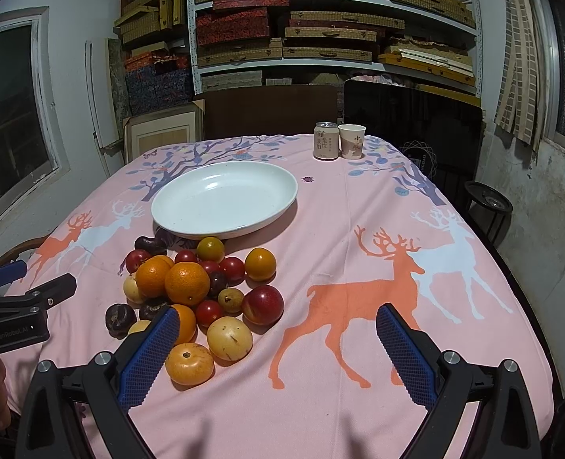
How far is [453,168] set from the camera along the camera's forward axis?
1327mm

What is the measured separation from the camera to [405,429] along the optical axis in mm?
129

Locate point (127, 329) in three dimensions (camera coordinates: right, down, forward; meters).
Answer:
(-0.171, 0.109, 0.213)

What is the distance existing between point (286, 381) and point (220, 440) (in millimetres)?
80

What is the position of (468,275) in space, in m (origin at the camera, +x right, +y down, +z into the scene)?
(0.251, 0.059, 0.255)

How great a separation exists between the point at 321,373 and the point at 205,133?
155.0 cm

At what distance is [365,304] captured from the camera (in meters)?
0.248

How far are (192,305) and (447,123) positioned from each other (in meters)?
1.665

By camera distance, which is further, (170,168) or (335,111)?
(335,111)

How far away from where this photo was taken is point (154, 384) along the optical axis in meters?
0.172

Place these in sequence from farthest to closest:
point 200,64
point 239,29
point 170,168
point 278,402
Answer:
point 200,64
point 239,29
point 170,168
point 278,402

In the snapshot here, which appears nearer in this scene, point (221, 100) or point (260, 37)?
point (260, 37)

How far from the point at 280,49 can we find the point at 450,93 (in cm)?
110.1

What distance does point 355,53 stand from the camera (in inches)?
44.40

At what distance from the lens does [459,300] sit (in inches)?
9.00

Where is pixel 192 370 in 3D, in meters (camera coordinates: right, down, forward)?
(-0.076, 0.119, 0.171)

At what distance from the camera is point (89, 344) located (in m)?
0.194

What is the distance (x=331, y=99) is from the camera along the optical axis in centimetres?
130.1

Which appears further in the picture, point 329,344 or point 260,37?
point 260,37

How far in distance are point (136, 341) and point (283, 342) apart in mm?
167

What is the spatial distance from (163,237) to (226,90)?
1.310m

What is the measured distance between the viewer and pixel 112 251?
0.333 m

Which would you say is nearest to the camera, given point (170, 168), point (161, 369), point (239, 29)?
point (161, 369)
